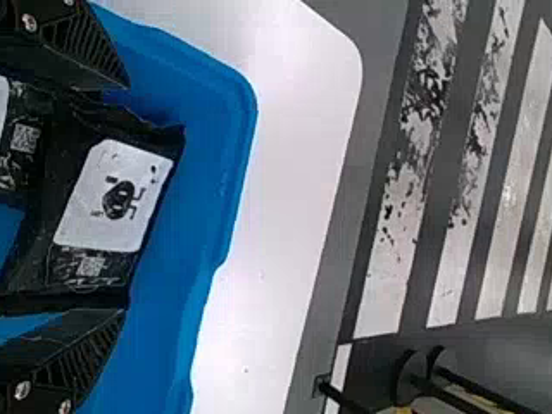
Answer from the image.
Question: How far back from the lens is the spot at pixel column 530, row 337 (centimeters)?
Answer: 379.4 centimeters.

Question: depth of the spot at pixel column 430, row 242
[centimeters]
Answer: 217.2 centimeters.

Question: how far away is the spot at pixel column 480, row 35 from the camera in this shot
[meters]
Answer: 2.203 meters.

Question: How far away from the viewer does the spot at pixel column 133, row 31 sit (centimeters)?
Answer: 19.3 centimeters.

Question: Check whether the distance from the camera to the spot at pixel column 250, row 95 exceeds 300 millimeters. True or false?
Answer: False.

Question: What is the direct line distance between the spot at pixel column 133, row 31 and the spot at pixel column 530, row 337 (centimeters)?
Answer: 466.3 centimeters.

